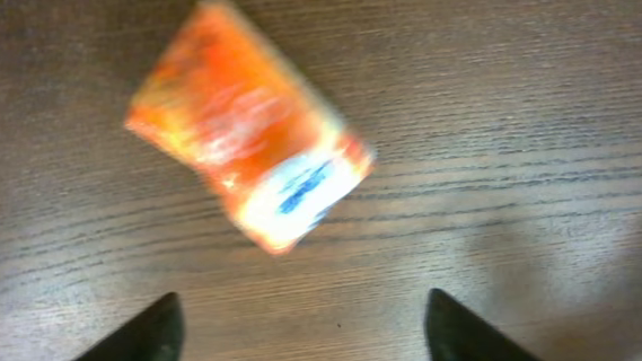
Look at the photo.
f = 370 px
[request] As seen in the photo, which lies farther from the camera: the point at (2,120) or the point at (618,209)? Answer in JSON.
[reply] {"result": "point at (618,209)"}
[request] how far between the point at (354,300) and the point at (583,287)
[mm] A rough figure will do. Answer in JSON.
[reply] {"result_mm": 128}
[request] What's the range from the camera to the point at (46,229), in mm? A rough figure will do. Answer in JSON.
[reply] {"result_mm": 157}
